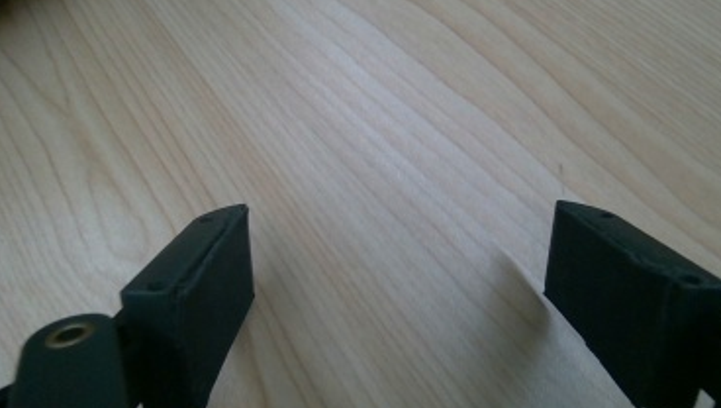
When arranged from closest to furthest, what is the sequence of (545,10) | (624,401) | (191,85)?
(624,401), (191,85), (545,10)

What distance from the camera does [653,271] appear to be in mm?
63

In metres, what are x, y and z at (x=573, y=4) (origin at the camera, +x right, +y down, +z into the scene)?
(0.077, -0.072, 0.152)

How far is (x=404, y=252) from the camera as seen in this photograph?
111 millimetres

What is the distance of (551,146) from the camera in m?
0.126

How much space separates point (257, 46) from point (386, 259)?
0.265 feet

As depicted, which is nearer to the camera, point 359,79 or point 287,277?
point 287,277

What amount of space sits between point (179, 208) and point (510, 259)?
0.088 m

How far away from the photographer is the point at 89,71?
130mm

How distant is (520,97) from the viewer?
13.3 cm

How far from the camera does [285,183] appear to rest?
0.117 meters

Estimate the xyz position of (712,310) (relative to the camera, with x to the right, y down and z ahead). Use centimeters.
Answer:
(5.0, 1.5, 6.0)

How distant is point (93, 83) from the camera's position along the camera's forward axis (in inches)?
5.04

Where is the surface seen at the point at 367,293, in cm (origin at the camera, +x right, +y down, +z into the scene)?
(0.2, 2.2, 10.6)

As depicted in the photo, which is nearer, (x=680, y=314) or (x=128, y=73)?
(x=680, y=314)

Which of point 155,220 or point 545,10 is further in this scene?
point 545,10

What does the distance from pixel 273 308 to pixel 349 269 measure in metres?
0.021

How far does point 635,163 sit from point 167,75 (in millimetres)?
144

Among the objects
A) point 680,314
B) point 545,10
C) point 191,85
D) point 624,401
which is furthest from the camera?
point 545,10

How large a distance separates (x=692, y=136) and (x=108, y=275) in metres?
0.172

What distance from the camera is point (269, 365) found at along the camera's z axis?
0.099 meters

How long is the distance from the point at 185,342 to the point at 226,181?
0.062 m

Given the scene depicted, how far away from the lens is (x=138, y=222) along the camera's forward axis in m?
0.111
